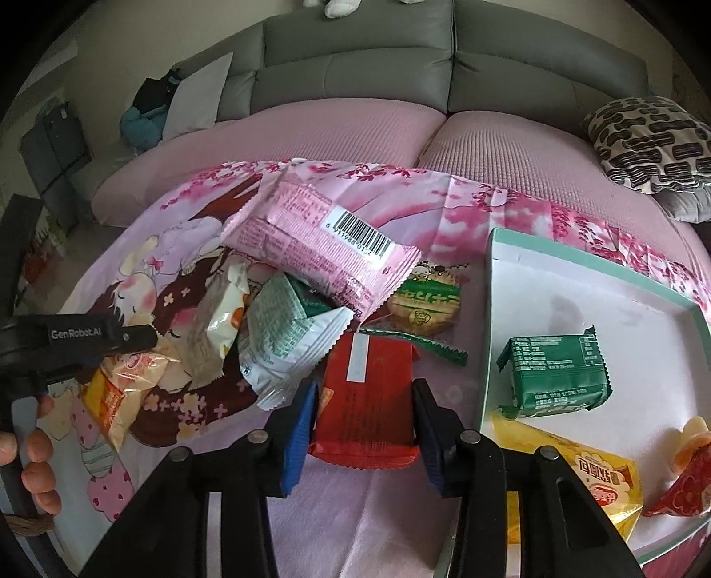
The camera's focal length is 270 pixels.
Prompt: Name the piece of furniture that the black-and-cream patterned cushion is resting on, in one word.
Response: Sofa

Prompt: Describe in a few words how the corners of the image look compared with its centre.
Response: Dark, with black vignetting

Prompt: Which is farther from the spot the photo was taken from, the round biscuit near x=422, y=311 or the red snack packet near x=366, y=395? Reply in plain English.
Response: In this photo, of the round biscuit near x=422, y=311 and the red snack packet near x=366, y=395, the more distant one is the round biscuit.

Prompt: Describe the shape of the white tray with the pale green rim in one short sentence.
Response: The tray is rectangular with a raised rim.

